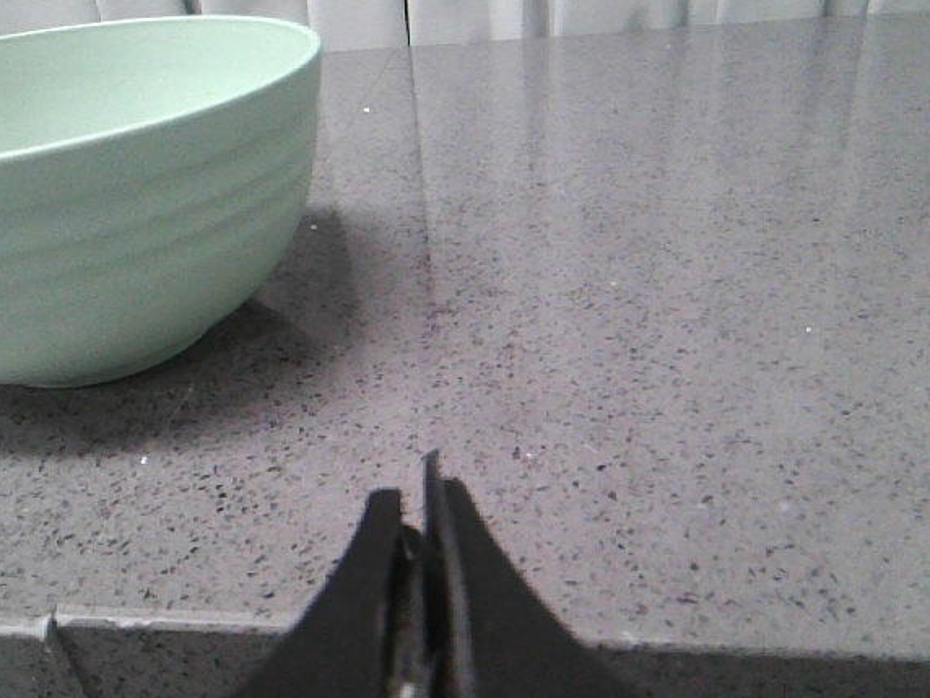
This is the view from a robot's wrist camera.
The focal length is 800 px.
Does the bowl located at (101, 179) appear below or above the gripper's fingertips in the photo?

above

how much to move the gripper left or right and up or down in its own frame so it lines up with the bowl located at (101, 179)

79 millimeters to the left, 35 millimeters up

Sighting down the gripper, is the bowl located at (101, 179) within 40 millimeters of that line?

no

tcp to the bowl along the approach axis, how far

103 millimeters

